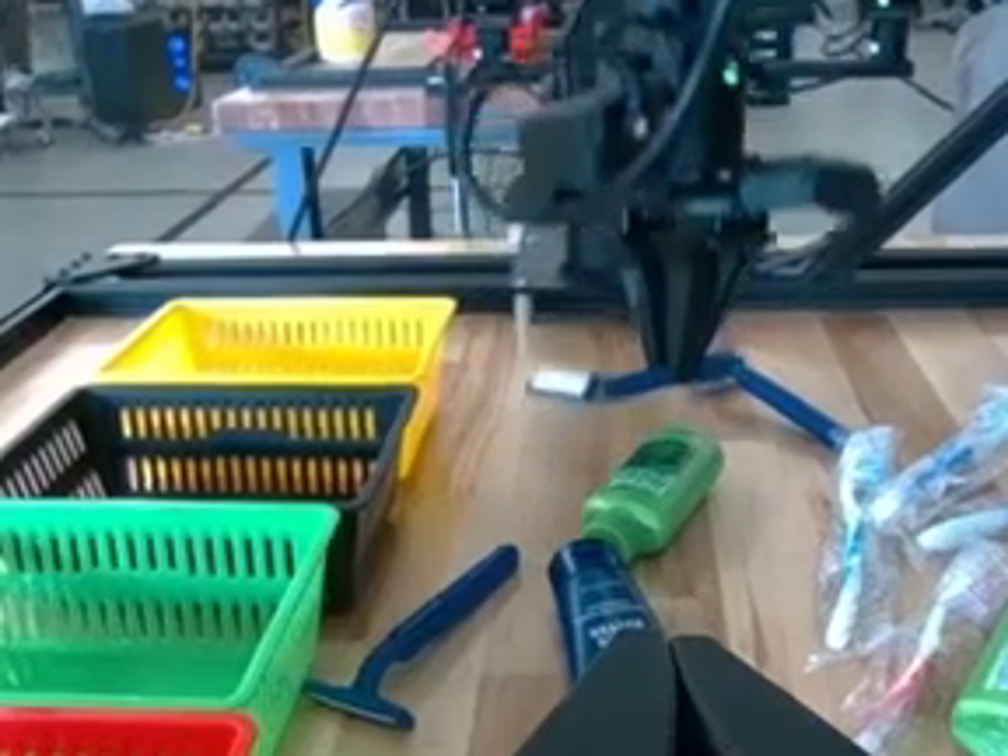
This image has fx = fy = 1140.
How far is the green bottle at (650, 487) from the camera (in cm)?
49.6
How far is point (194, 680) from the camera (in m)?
0.397
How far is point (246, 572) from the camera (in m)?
0.399
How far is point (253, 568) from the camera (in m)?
0.398
